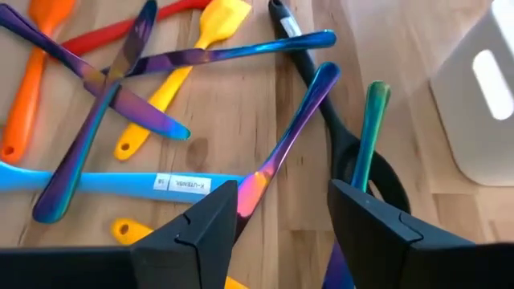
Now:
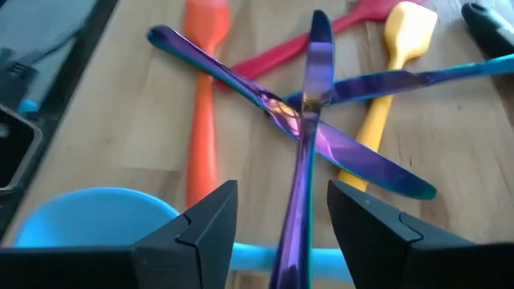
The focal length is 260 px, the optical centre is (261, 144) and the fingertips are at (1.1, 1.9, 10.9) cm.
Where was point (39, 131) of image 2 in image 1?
out of view
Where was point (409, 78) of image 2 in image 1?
[201, 54]
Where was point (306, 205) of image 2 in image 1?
[86, 142]
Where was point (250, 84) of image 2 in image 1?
[72, 57]
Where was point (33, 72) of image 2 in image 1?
out of view
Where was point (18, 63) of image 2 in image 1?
out of view
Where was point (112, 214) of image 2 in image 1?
out of view
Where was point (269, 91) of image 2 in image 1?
[87, 63]
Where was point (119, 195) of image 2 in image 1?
out of view
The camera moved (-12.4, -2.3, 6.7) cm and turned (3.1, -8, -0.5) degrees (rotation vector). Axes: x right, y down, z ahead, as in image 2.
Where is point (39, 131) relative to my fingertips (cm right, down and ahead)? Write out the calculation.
Same point in image 1: out of view, so can't triangulate
Depth ≈ 16.7 cm
Right of the camera ≈ -14.5 cm
Down from the camera ≈ -0.9 cm
Offset = (right, down, depth) - fingertips = (-14.5, -0.9, 16.7) - (1.1, 1.9, 10.9) = (-15.6, -2.8, 5.8) cm
Between the fingers? no
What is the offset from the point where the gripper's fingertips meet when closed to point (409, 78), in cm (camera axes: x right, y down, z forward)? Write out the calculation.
Same point in image 1: (201, 54)
Lens distortion: small
Corrected for the turn = (201, 54) rotated by (-3.1, 8, 0.5) degrees = (240, 71)
Disparity in x = 240 - 409 = -169 px
Pixels from centre = 240 - 261 = -21 px
Depth = (focal length × move right - pixels from centre × move ahead) / disparity = (260 × (-12.4) - (-21) × 6.7) / (-169) = (-3224 - (-140.7)) / (-169) = -3083.3 / (-169) = 18.2 cm
Right of the camera = (x - centre x) × depth / focal length = (409 - 261) × 18.2 / 260 = 10.4 cm
Down from the camera = (y - centre y) × depth / focal length = (78 - 144) × 18.2 / 260 = -4.6 cm
Offset = (right, down, depth) - fingertips = (10.4, -4.6, 18.2) - (1.1, 1.9, 10.9) = (9.3, -6.5, 7.3) cm
Between the fingers? no
